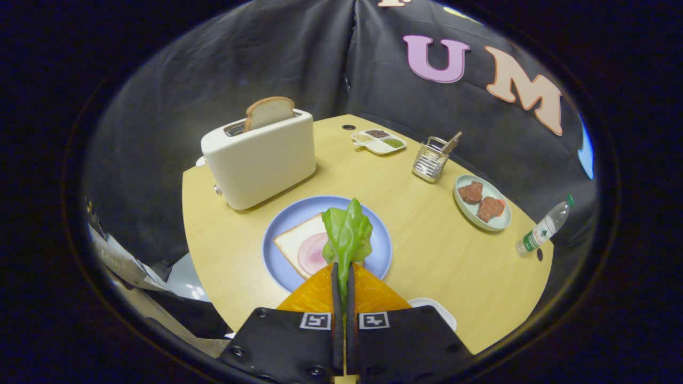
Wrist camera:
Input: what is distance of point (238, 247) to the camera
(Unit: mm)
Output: 269
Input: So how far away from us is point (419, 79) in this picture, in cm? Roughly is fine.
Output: 56
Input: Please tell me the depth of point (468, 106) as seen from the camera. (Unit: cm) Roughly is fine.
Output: 48
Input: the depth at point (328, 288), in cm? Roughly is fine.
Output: 10
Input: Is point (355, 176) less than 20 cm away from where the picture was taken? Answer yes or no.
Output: No
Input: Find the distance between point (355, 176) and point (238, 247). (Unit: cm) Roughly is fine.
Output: 32
